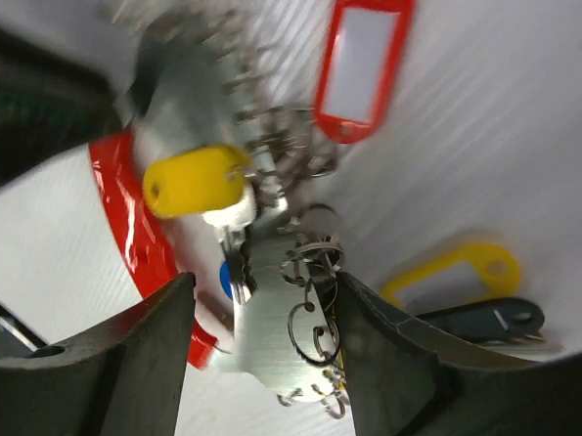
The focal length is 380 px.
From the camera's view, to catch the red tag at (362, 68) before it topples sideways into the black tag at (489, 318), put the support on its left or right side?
right
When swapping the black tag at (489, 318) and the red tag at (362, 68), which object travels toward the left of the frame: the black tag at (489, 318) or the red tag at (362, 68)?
the black tag
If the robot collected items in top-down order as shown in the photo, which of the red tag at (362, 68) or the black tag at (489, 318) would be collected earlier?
the red tag
